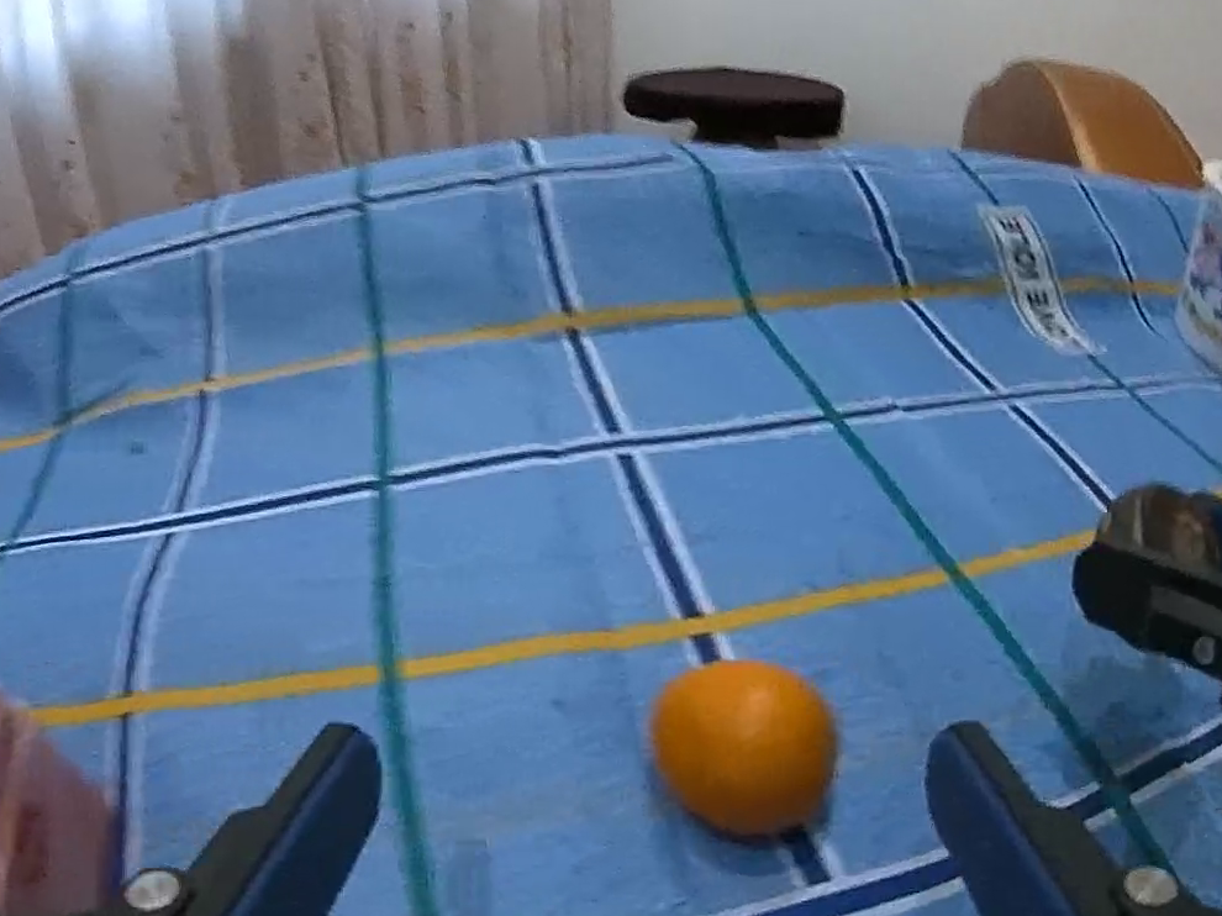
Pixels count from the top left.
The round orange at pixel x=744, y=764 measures 37mm across.
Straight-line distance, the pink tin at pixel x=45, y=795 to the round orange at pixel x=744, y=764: 148mm.
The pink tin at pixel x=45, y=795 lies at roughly 114mm from the camera.
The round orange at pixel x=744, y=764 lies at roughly 135mm from the camera.
